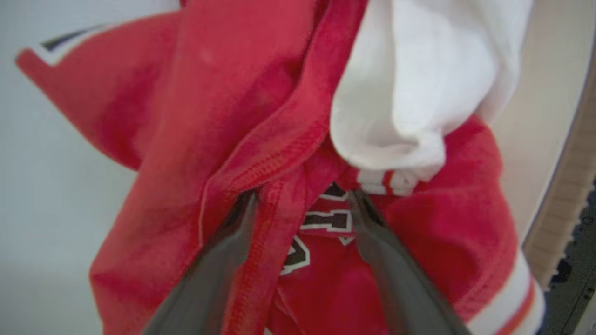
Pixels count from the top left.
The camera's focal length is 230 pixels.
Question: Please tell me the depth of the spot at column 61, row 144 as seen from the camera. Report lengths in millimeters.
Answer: 108 mm or so.

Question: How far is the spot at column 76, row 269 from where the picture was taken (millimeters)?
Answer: It's roughly 123 mm from the lens.

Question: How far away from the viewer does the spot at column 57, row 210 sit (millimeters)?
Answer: Estimated at 112 mm.

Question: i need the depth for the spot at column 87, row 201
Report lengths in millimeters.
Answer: Approximately 118 mm.

